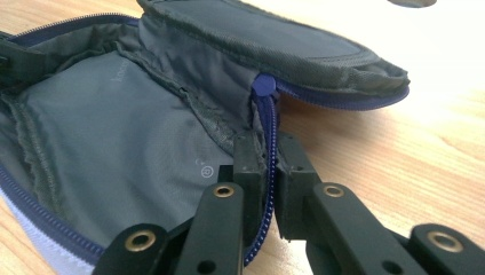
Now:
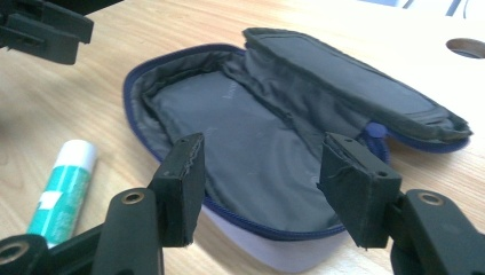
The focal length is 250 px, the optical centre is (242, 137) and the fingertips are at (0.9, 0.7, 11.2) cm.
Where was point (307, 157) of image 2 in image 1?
[202, 142]
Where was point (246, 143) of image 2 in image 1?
[125, 135]
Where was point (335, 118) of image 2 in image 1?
[225, 81]
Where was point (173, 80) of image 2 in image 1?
[54, 72]
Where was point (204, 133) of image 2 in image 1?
[72, 129]
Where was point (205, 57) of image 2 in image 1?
[89, 35]
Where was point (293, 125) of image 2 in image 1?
[188, 102]
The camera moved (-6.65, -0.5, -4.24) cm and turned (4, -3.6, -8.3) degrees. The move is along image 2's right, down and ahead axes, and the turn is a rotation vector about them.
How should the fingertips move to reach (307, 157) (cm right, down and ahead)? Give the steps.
Match in image 1: (202, 142)
Lens distortion: small
With the camera's turn undone = (202, 142) rotated by (-4, 3.6, 8.3) degrees = (216, 155)
Shift in x = 216 − 307 = -91 px
Pixels from centre = 216 − 242 = -26 px
Depth = (focal length × move right − pixels from centre × move ahead) / shift = (250 × (-6.65) − (-26) × (-4.24)) / (-91) = (-1662.5 − 110.24) / (-91) = -1772.74 / (-91) = 19.5 cm
Right of the camera = (x − centre x) × depth / focal length = (307 − 242) × 19.5 / 250 = 5.1 cm
Down from the camera = (y − centre y) × depth / focal length = (157 − 137) × 19.5 / 250 = 1.6 cm
Offset = (right, down, depth) − fingertips = (5.1, 1.6, 19.5) − (0.9, 0.7, 11.2) = (4.2, 0.9, 8.3) cm
Between the fingers? no
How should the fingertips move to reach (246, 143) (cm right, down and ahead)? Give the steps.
Match in image 1: (125, 135)
Lens distortion: small
With the camera's turn undone = (125, 135) rotated by (-4, 3.6, 8.3) degrees = (144, 137)
Shift in x = 144 − 246 = -102 px
Pixels from centre = 144 − 242 = -98 px
Depth = (focal length × move right − pixels from centre × move ahead) / shift = (250 × (-6.65) − (-98) × (-4.24)) / (-102) = (-1662.5 − 415.52) / (-102) = -2078.02 / (-102) = 20.4 cm
Right of the camera = (x − centre x) × depth / focal length = (246 − 242) × 20.4 / 250 = 0.3 cm
Down from the camera = (y − centre y) × depth / focal length = (143 − 137) × 20.4 / 250 = 0.5 cm
Offset = (right, down, depth) − fingertips = (0.3, 0.5, 20.4) − (0.9, 0.7, 11.2) = (-0.6, -0.2, 9.2) cm
Between the fingers? no
